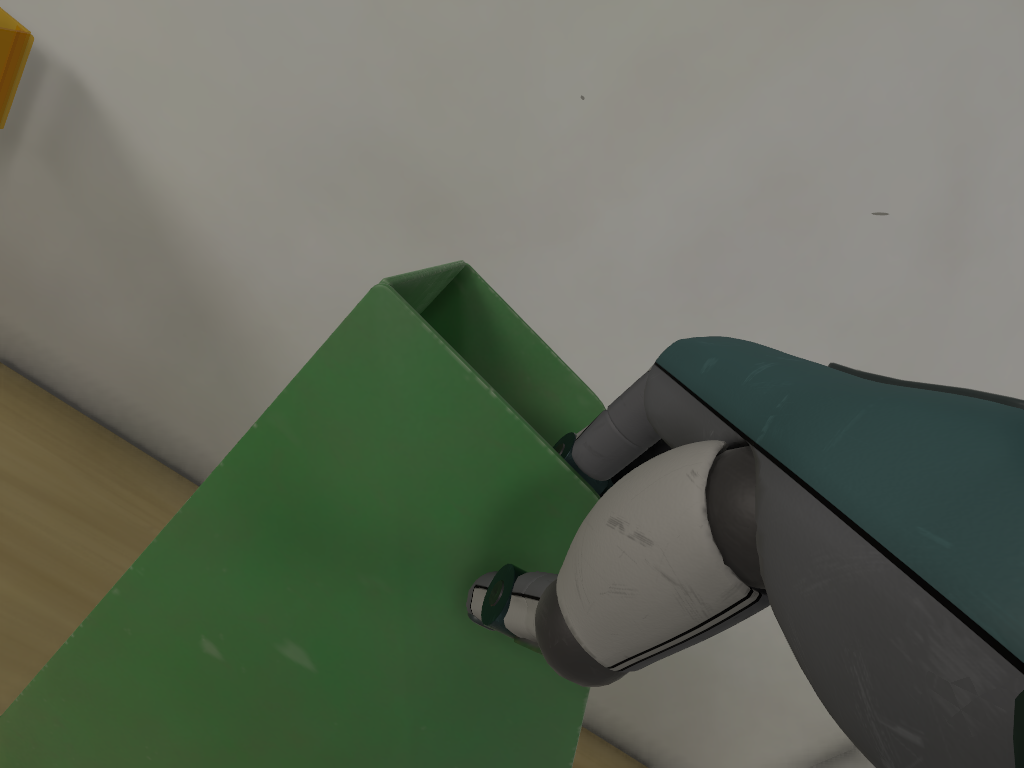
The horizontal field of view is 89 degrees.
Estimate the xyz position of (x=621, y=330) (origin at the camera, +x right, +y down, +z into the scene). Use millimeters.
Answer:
(77, -38, 367)

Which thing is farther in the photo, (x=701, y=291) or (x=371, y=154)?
(x=701, y=291)

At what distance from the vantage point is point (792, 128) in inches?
11.97

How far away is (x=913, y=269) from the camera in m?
0.335

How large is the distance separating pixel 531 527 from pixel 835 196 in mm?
297

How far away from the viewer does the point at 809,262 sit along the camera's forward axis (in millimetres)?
338

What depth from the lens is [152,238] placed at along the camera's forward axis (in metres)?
0.361

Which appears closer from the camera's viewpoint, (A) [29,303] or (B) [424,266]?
(B) [424,266]

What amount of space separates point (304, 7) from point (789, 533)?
359 millimetres

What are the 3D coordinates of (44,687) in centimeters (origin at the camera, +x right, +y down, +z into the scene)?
(-19.2, 12.5, 21.4)

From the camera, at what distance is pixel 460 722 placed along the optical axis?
18.3cm

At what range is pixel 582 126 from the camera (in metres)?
0.311

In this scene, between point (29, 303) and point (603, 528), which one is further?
point (29, 303)

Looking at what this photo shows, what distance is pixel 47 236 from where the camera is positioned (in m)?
0.365

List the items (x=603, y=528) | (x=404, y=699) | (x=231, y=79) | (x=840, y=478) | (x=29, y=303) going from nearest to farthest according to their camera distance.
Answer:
(x=840, y=478), (x=603, y=528), (x=404, y=699), (x=231, y=79), (x=29, y=303)

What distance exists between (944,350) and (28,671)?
614 mm

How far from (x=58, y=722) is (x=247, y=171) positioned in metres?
0.304

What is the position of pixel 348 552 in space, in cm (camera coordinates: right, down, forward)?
(-5.3, 5.5, 17.0)

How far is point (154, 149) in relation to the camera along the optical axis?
334mm

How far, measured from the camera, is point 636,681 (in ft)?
1.768

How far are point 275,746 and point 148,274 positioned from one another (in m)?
0.325

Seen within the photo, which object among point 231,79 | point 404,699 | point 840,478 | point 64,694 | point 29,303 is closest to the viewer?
point 840,478
